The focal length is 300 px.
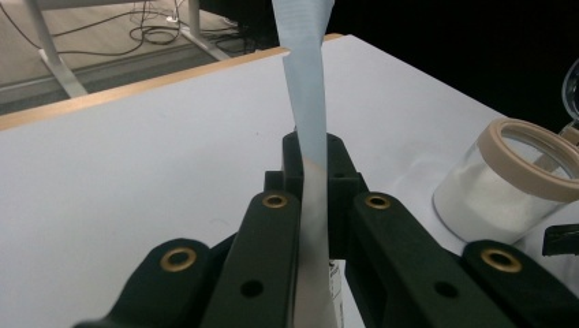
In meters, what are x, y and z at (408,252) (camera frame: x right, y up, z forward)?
(0.024, -0.018, 0.060)

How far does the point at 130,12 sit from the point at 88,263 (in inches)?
89.98

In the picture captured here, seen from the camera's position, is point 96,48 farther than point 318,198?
Yes

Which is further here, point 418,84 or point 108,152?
point 418,84

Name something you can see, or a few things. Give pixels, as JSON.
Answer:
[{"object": "bag", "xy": [310, 103]}]

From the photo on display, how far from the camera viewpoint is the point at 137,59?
1605 mm

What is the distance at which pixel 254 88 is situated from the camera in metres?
0.390

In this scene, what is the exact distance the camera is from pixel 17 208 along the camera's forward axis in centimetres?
21.7

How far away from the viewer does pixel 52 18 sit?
1740mm

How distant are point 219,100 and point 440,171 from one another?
272mm

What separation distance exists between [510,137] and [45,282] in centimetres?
36.5

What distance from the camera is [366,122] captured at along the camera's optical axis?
380 mm

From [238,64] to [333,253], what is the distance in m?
0.387

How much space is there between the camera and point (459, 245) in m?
0.268

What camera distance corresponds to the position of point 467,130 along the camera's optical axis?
1.353ft

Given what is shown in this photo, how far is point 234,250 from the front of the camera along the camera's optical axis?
0.200 ft

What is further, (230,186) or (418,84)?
(418,84)

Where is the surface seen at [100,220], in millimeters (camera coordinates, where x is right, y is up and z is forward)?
(-143, -43, 222)
